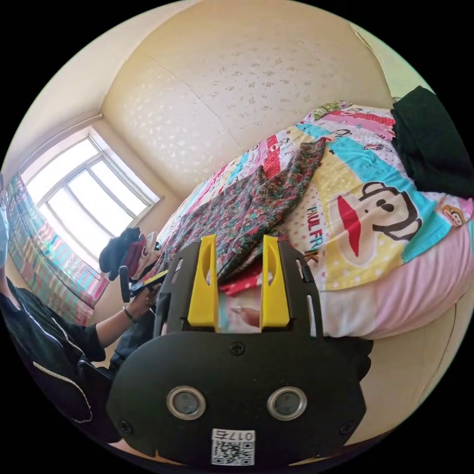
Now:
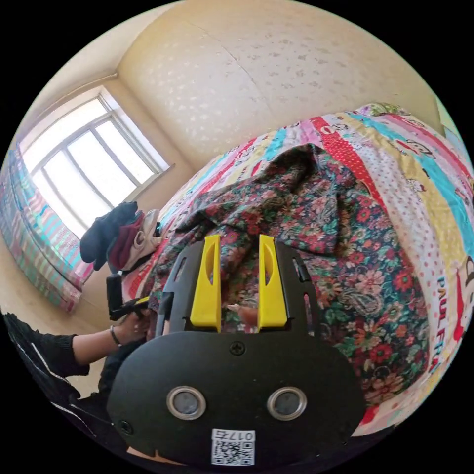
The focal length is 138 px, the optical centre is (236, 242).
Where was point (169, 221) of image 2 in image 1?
[165, 240]
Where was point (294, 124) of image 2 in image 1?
[254, 147]
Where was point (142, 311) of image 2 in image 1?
[153, 286]
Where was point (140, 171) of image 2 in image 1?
[134, 205]
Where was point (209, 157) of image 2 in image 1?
[191, 187]
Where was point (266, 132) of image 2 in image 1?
[234, 157]
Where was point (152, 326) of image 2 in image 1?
[157, 292]
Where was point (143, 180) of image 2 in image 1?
[138, 212]
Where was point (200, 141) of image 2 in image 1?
[182, 174]
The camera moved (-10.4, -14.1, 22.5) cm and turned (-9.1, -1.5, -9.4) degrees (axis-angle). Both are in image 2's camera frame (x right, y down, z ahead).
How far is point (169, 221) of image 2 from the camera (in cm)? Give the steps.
In image 1: (165, 240)
Lens distortion: too large to triangulate
Estimated depth ≈ 76.1 cm
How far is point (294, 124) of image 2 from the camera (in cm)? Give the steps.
In image 1: (254, 147)
Lens distortion: too large to triangulate
Estimated depth ≈ 94.7 cm
